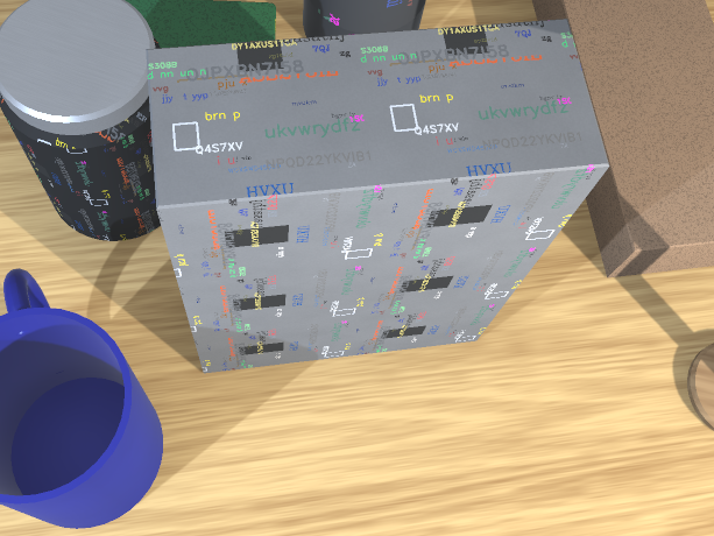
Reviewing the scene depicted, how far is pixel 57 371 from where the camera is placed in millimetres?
449

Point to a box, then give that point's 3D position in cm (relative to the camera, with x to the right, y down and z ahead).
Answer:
(365, 183), at (0.3, -2.8, 29.1)

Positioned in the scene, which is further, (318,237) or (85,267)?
(85,267)

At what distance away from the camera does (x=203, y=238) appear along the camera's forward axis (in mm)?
309

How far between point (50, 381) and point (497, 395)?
23.9 cm

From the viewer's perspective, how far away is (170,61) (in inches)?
11.85

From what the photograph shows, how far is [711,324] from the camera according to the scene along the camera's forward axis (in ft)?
1.703

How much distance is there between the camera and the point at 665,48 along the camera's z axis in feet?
1.752

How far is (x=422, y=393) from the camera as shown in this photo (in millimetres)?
489

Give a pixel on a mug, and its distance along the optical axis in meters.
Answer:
(46, 415), 0.463 meters

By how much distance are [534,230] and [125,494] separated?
0.227m

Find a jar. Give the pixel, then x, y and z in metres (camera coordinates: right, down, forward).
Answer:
(82, 106), at (-0.120, -0.070, 0.382)

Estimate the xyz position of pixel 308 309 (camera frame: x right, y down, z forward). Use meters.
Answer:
(-0.022, 0.019, 0.402)

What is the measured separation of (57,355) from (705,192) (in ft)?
1.178

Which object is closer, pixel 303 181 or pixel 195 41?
pixel 303 181

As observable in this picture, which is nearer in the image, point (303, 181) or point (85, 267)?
point (303, 181)

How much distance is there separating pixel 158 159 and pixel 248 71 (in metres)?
0.045

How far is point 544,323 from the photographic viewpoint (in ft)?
1.673

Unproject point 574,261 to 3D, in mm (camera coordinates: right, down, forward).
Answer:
(129, -4, 526)

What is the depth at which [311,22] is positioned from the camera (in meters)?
0.543
